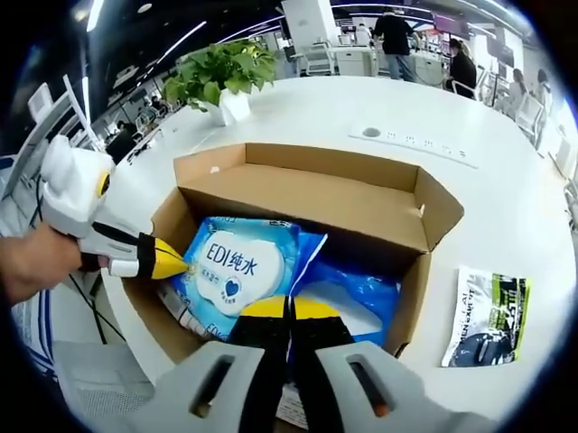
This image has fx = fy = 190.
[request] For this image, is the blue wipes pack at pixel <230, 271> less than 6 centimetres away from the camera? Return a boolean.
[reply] False
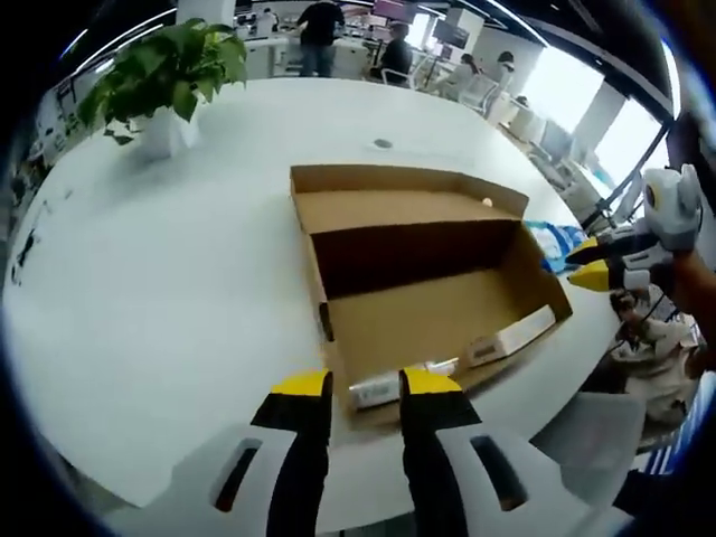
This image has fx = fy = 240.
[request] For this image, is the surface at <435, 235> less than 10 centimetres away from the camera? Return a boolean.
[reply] False
